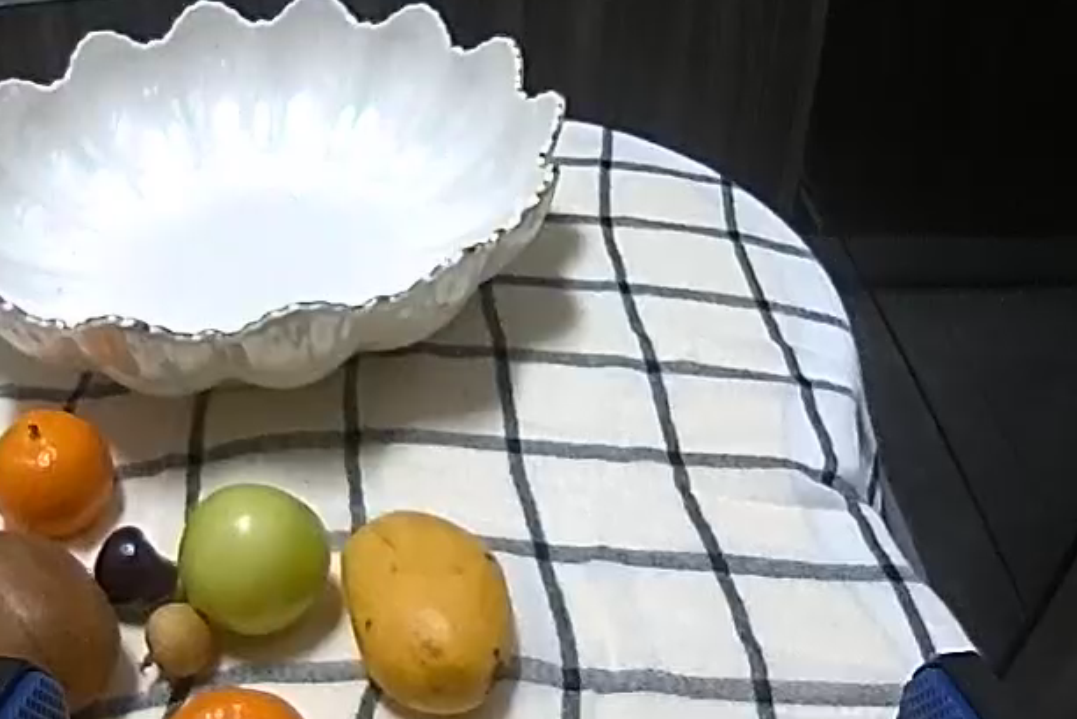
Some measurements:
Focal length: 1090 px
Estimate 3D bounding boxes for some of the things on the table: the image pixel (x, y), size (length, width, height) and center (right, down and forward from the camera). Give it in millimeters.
yellow mango: [429, 607]; [68, 45, 33]; [-34, 80, 326] mm
green apple: [253, 558]; [45, 33, 42]; [-88, 69, 328] mm

